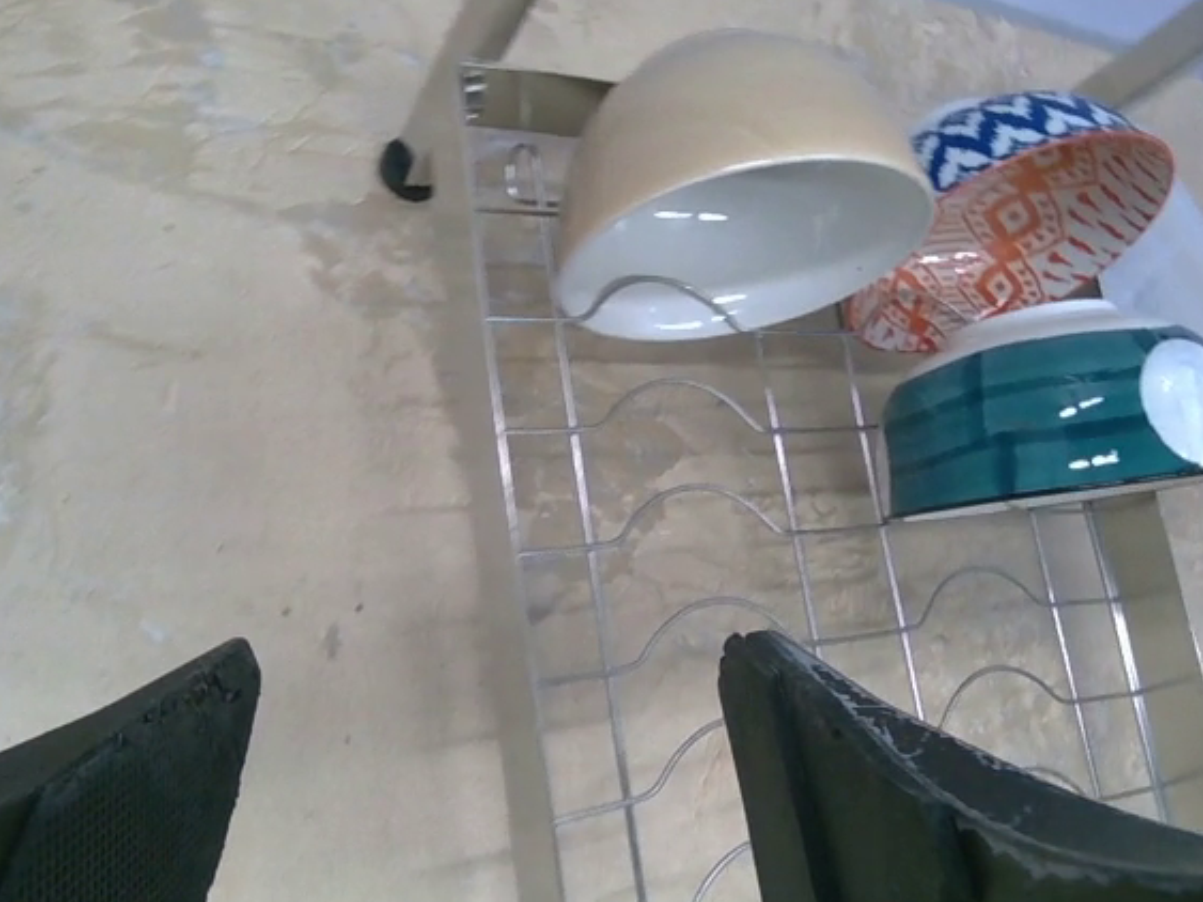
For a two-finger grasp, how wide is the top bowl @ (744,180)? I'd estimate 0.093 metres.
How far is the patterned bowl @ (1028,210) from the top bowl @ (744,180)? roughly 0.167 metres
